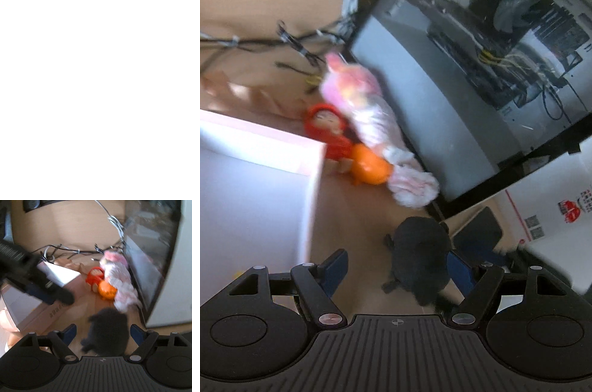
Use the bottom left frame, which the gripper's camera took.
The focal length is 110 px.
What's the distance to the desk at (89, 306) from the camera position?
A. 27.7 centimeters B. 49.6 centimeters
A
Give me the depth of the spot at (56, 253).
A. 36.7 centimeters B. 75.8 centimeters C. 52.8 centimeters
C
For this photo, is the spot at (185, 248) or the spot at (68, 243) closer to the camera?
A. the spot at (68, 243) B. the spot at (185, 248)
B
Which has the lower depth value, the spot at (119, 290) or the spot at (179, 227)?
A. the spot at (119, 290) B. the spot at (179, 227)
B
Depth to the spot at (178, 307), please.
A. 7.7 centimeters B. 15.6 centimeters
B
How far from the camera would you say the spot at (55, 266) is?
A. 32.8 centimeters B. 18.2 centimeters
A
